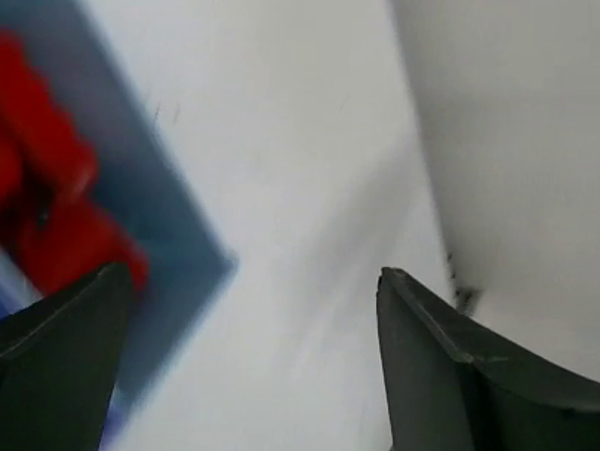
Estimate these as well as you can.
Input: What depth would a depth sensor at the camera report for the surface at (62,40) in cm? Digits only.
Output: 18.7
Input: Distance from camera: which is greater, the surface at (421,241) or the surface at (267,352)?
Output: surface at (421,241)
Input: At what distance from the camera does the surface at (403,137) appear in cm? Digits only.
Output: 54.8
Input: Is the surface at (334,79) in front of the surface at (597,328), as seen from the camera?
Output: Yes.
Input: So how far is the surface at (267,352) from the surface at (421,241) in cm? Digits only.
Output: 26.6
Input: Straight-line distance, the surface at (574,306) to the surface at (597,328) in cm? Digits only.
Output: 4.0
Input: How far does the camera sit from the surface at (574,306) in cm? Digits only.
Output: 69.5
